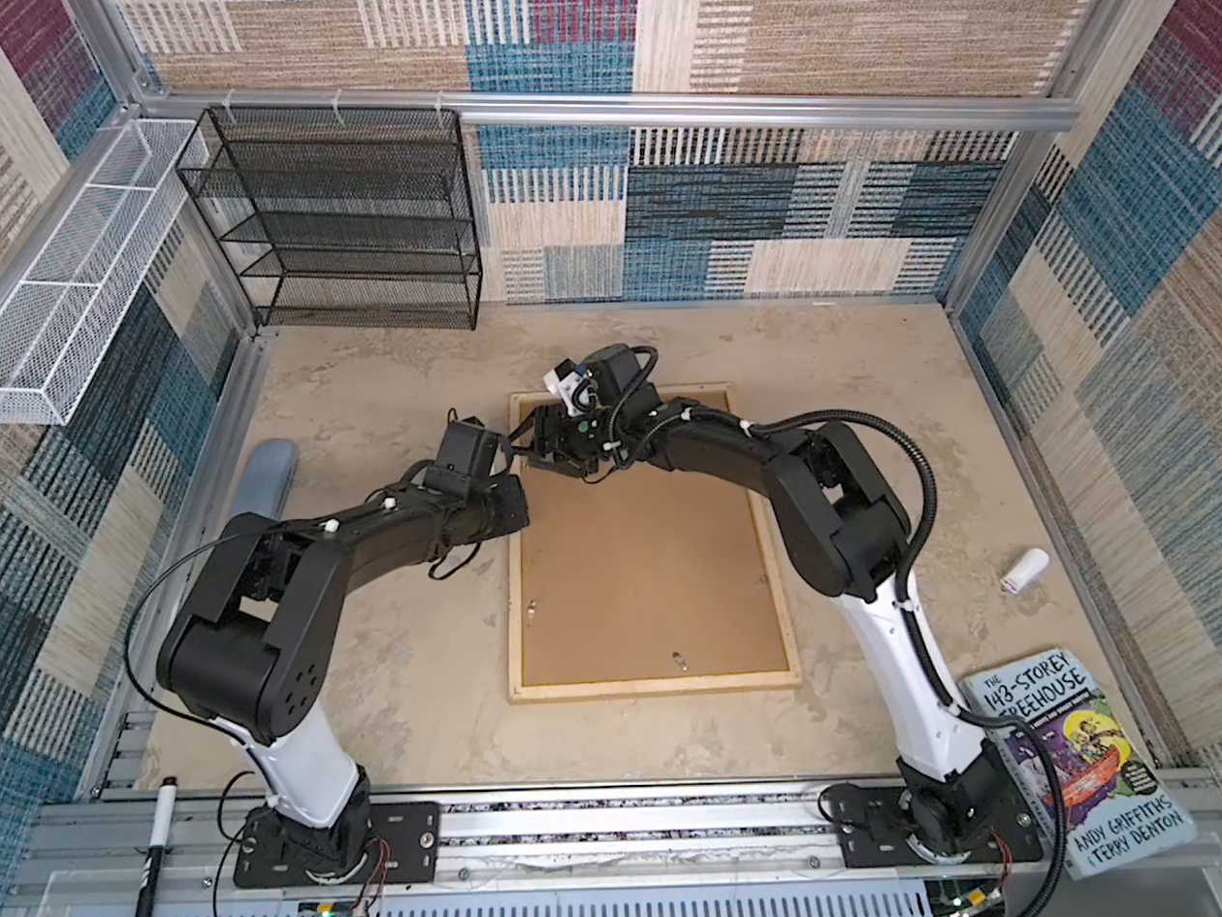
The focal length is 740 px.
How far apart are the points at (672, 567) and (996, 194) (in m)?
0.735
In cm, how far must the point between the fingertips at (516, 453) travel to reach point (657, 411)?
24.8
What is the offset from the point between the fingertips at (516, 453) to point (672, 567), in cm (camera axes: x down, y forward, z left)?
13.8, -6.3, -20.3
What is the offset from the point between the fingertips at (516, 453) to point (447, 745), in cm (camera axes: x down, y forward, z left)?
30.4, -18.3, 6.2
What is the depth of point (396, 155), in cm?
104.0
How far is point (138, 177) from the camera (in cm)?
91.4
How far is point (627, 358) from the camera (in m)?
0.858
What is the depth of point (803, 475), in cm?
62.5
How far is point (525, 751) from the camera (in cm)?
80.5
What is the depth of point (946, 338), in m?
1.202
